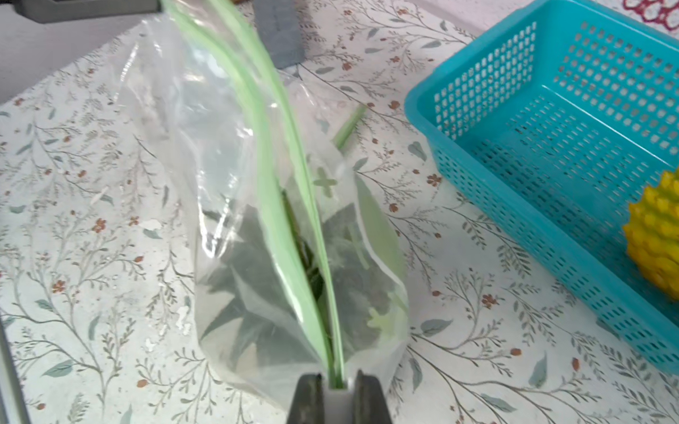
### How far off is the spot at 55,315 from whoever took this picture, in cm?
44.3 centimetres

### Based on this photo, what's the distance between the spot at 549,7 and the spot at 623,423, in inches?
16.0 inches

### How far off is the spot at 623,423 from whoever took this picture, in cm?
33.1 centimetres

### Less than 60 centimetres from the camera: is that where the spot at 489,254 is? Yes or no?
Yes

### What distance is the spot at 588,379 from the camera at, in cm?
34.8 centimetres

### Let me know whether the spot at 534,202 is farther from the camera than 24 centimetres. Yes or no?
Yes

